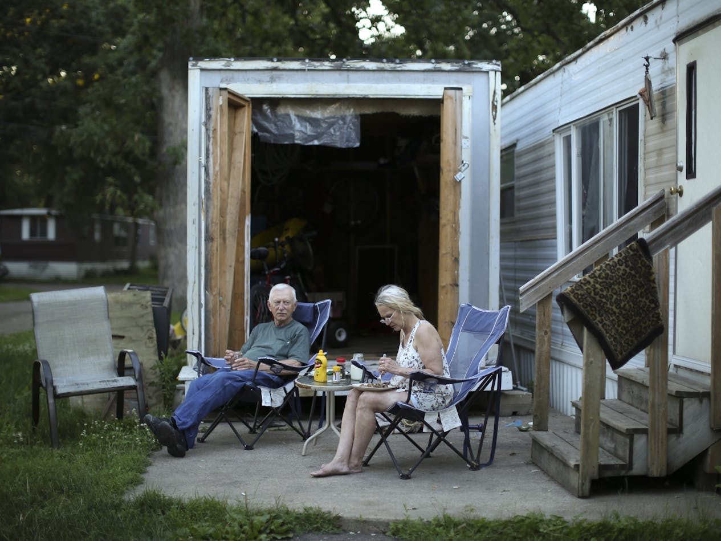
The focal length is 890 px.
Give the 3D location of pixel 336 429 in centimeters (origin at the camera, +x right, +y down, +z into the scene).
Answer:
(-16, 106, 592)

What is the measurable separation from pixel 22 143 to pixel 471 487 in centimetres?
2228

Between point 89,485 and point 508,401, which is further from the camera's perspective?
point 508,401

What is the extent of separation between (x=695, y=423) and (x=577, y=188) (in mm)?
3180

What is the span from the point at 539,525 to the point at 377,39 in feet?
49.5

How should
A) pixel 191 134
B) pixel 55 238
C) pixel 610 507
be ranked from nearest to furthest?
pixel 610 507 < pixel 191 134 < pixel 55 238

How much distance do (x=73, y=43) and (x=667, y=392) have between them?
64.8ft

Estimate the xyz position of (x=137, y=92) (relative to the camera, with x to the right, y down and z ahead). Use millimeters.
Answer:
(-3971, -3180, 15913)

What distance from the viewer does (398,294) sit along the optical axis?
5478 millimetres

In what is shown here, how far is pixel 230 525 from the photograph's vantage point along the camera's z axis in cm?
424

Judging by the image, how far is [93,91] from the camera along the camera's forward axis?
17157 mm

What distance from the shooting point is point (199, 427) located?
6.86 m

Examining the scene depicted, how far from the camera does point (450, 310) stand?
713 centimetres

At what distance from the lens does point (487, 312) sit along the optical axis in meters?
5.93

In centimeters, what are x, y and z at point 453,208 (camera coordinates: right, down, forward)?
(75, -50, 716)

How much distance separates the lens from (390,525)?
4268 mm

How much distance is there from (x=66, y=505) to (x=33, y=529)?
0.35 metres

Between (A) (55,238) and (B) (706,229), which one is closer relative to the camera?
(B) (706,229)

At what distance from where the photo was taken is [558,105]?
316 inches

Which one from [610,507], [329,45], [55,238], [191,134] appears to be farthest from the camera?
[55,238]

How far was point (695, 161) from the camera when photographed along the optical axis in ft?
17.3

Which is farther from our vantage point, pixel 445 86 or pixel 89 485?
pixel 445 86

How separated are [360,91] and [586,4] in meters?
11.3
